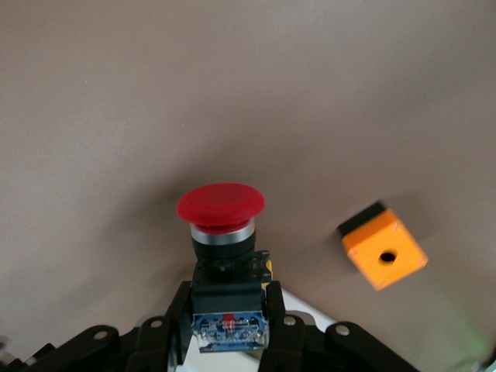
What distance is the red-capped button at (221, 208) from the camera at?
12.5 cm.

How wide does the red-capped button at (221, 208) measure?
3.7 cm.

